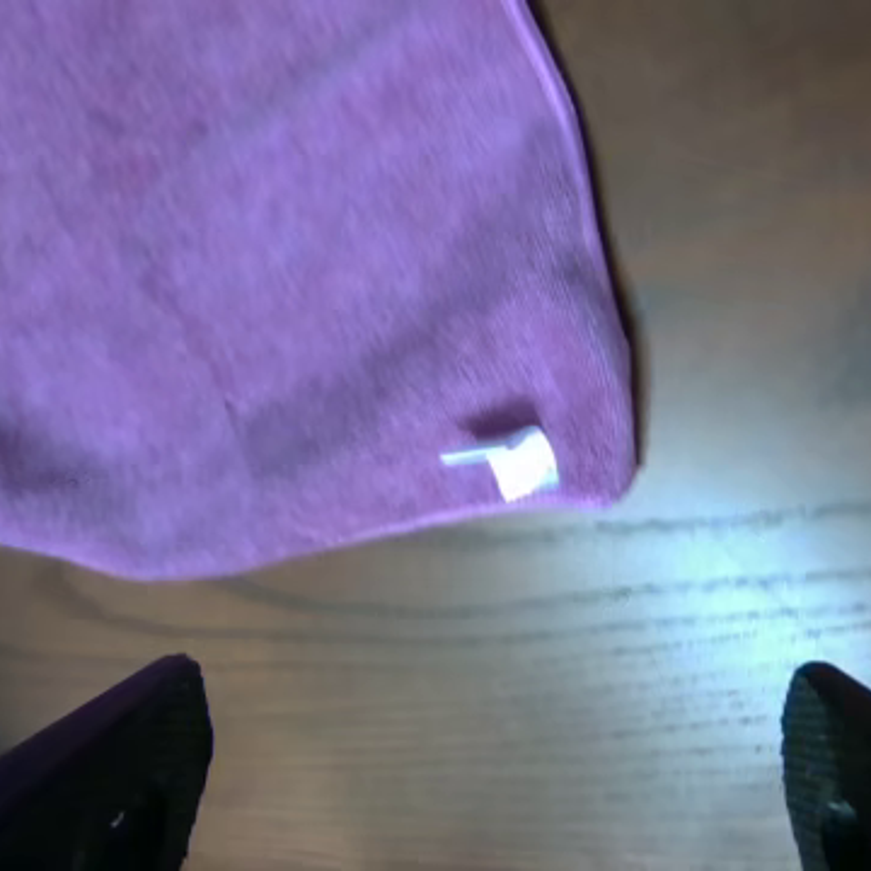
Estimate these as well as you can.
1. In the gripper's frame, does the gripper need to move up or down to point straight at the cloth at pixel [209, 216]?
up
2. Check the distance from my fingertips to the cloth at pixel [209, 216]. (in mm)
195 mm
